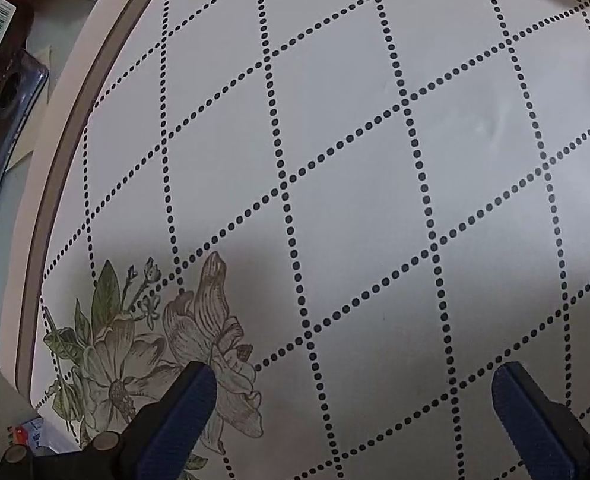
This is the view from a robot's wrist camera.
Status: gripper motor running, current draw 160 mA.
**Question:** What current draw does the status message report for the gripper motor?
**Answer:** The gripper motor's current draw is 160 mA.

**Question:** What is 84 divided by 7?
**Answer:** It is 12.

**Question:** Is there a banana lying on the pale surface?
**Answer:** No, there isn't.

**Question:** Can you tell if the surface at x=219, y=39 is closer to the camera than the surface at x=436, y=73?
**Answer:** No.

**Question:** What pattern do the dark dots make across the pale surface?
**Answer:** The dark dots form crossing lines that make a grid of diamond-like shapes.

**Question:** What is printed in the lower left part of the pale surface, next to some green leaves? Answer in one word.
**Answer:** Flower

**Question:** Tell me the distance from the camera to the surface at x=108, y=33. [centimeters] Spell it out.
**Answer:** Twenty-two centimetres.

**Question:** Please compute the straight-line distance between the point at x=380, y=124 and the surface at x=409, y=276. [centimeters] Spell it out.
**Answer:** Eight centimetres.

